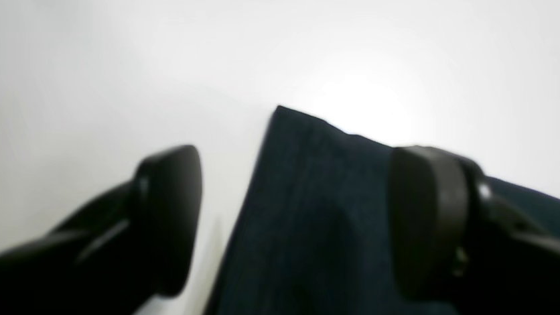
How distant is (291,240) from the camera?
0.449 ft

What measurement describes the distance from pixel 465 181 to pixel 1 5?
0.650ft

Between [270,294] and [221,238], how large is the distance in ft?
0.098

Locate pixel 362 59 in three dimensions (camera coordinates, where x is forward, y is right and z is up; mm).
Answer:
(185, 41, 49)

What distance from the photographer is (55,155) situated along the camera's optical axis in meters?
0.152

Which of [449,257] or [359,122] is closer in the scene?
[449,257]

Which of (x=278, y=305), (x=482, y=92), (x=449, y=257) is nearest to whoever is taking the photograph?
(x=449, y=257)

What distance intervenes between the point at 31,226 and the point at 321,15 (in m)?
0.159

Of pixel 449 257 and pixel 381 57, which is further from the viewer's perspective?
pixel 381 57

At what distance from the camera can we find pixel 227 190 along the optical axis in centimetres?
15.4

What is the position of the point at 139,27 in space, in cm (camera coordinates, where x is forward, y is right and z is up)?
(17.5, -6.4, 5.9)

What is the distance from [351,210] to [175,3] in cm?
12.9

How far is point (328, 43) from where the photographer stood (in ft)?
0.610

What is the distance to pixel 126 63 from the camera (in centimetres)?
16.9

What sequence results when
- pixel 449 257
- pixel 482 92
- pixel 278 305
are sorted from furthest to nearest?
1. pixel 482 92
2. pixel 278 305
3. pixel 449 257

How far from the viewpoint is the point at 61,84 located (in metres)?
0.161

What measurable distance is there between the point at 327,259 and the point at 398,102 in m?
0.090

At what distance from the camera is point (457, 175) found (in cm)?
7.8

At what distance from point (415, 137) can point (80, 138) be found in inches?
5.86

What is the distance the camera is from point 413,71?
186mm

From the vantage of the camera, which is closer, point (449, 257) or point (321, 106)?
point (449, 257)

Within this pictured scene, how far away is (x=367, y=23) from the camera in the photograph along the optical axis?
0.631 ft

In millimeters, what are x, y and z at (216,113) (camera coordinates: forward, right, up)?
(166, -28, 19)
